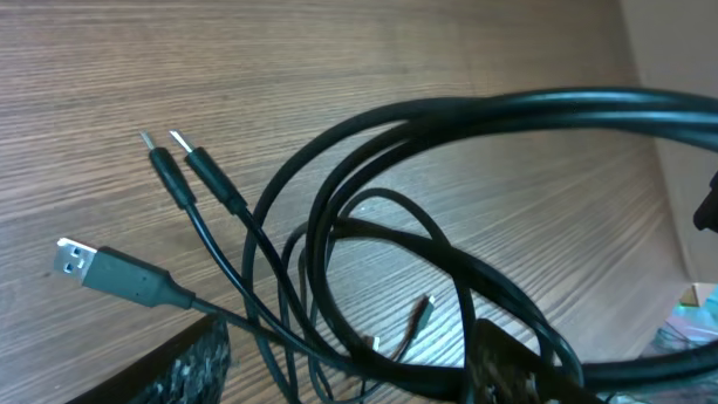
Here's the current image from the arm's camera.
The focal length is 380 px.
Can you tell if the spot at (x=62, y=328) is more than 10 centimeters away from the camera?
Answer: Yes
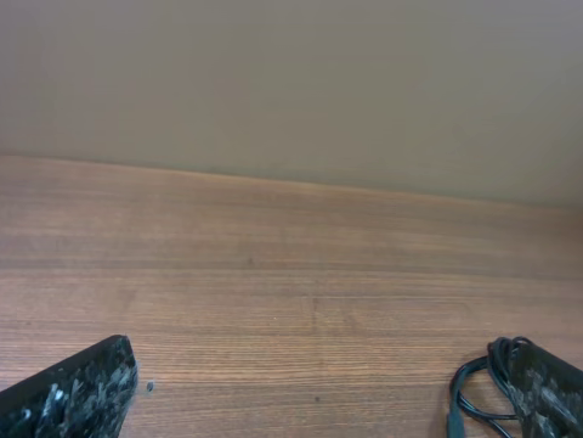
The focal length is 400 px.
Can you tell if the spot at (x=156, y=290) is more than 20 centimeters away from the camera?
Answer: Yes
